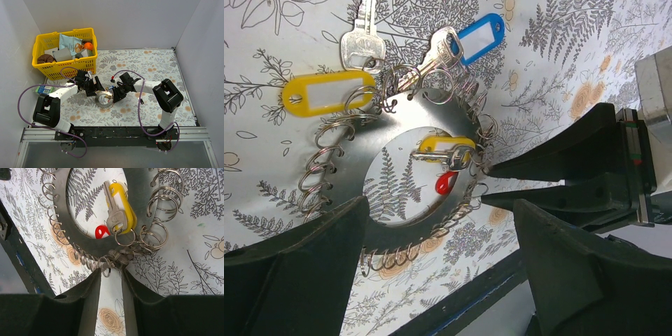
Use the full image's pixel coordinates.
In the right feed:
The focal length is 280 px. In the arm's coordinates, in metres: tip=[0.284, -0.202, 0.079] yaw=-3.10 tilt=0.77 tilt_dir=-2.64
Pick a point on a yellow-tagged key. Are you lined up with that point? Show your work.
Yellow-tagged key: at (329, 91)
Going straight down, the gripper lands at: (381, 160)
Offset right in the image ≈ -0.026 m
Offset up in the image ≈ 0.053 m
Image right, in the arm's axes = (cos(yaw), sin(yaw)) = (cos(-3.10), sin(-3.10)) = (-0.999, -0.042)
Image up, in the arm's axes = (-sin(yaw), cos(yaw)) = (0.042, -0.999)
Move = offset right × image right + offset up × image up = -0.026 × (-0.999, -0.042) + 0.053 × (0.042, -0.999) = (0.028, -0.052) m
New position = tip + move = (0.284, -0.202) + (0.028, -0.052) = (0.312, -0.254) m
Distance to move = √(0.028² + (-0.052)²) = 0.059 m
Lined up (within 0.02 m)? 0.059 ≥ 0.02, so no
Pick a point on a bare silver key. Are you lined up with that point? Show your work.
Bare silver key: at (360, 45)
Going straight down, the gripper lands at: (381, 160)
Offset right in the image ≈ -0.005 m
Offset up in the image ≈ 0.073 m
Image right, in the arm's axes = (cos(yaw), sin(yaw)) = (cos(-3.10), sin(-3.10)) = (-0.999, -0.042)
Image up, in the arm's axes = (-sin(yaw), cos(yaw)) = (0.042, -0.999)
Move = offset right × image right + offset up × image up = -0.005 × (-0.999, -0.042) + 0.073 × (0.042, -0.999) = (0.008, -0.073) m
New position = tip + move = (0.284, -0.202) + (0.008, -0.073) = (0.292, -0.275) m
Distance to move = √(0.008² + (-0.073)²) = 0.073 m
Lined up (within 0.02 m)? 0.073 ≥ 0.02, so no
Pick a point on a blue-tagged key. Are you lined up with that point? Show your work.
Blue-tagged key: at (479, 31)
Going straight down, the gripper lands at: (381, 160)
Offset right in the image ≈ 0.083 m
Offset up in the image ≈ 0.076 m
Image right, in the arm's axes = (cos(yaw), sin(yaw)) = (cos(-3.10), sin(-3.10)) = (-0.999, -0.042)
Image up, in the arm's axes = (-sin(yaw), cos(yaw)) = (0.042, -0.999)
Move = offset right × image right + offset up × image up = 0.083 × (-0.999, -0.042) + 0.076 × (0.042, -0.999) = (-0.080, -0.079) m
New position = tip + move = (0.284, -0.202) + (-0.080, -0.079) = (0.204, -0.281) m
Distance to move = √((-0.080)² + (-0.079)²) = 0.112 m
Lined up (within 0.02 m)? 0.112 ≥ 0.02, so no
